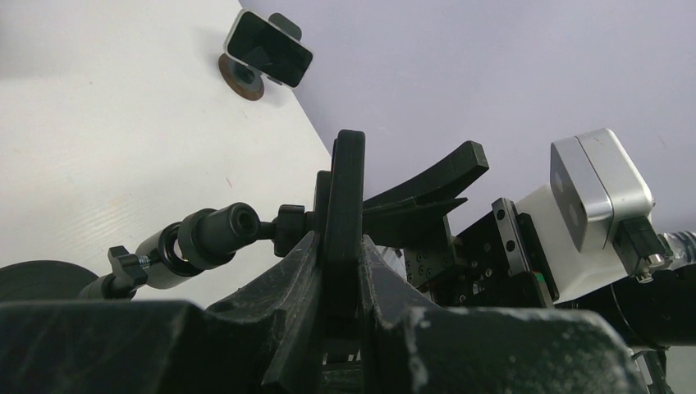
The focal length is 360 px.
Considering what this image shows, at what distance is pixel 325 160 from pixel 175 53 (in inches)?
13.10

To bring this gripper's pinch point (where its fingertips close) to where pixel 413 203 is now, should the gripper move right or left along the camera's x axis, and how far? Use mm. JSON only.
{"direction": "right", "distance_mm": 44}

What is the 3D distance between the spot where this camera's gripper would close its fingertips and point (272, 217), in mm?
418

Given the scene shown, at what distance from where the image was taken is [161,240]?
146 mm

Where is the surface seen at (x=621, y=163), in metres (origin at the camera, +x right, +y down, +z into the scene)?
(0.109, -0.015, 0.142)

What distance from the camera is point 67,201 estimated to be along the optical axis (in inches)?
13.07

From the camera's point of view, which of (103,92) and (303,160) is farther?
(303,160)

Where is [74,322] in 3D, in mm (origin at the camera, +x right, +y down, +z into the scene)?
(-26, 11, 33)

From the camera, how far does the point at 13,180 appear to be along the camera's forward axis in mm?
306

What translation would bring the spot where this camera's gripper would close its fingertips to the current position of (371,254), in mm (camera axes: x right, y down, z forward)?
(11, 1, -33)

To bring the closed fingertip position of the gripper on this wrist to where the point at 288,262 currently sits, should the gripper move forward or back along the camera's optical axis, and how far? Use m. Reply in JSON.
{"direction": "back", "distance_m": 0.044}

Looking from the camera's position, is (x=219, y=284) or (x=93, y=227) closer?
(x=93, y=227)

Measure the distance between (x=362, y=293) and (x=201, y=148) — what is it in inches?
18.27

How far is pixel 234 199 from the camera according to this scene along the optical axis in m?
0.501

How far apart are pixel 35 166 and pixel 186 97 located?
0.221 meters

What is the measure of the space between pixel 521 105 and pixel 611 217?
1.899 ft

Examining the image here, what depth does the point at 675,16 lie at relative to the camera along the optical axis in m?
0.536

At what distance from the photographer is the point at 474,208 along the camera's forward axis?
2.430 feet

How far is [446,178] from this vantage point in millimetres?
219

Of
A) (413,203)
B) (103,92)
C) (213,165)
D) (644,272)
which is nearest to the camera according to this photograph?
(644,272)

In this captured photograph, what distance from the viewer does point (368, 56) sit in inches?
27.80

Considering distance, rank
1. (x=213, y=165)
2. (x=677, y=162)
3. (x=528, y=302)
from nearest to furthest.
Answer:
(x=528, y=302) → (x=213, y=165) → (x=677, y=162)

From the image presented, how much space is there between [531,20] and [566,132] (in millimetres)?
204

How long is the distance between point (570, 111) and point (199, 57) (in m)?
0.633

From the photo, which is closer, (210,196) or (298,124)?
(210,196)

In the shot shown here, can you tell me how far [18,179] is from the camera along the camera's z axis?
30.9 centimetres

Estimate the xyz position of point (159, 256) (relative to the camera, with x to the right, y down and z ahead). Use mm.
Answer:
(-80, 23, 145)
